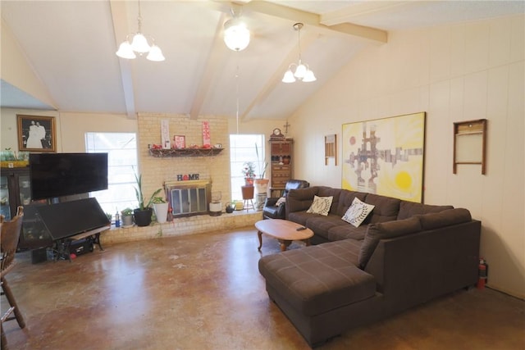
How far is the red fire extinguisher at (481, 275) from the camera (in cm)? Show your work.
Opposite edges: (483, 260), (481, 288)
True size ≈ 30.9 cm
Size in pixels = √((483 - 481)² + (288 - 260)²) = 28 px
Focal length ≈ 260 px
Depth = focal length × true size / size in pixels = 260 × 30.9 / 28 = 286.9 cm
